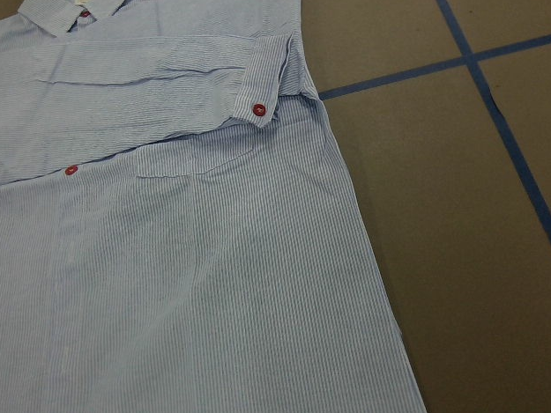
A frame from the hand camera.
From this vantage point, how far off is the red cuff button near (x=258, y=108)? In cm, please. Looks like 38.2 cm.
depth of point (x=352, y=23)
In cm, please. Depth: 42.8 cm.
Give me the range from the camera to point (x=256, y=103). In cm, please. Its depth is about 38.5 cm.
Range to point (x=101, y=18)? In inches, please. Somewhere near 20.1 in.
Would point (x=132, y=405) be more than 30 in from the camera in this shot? No.
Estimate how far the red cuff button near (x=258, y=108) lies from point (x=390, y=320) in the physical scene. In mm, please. Around 219 mm.
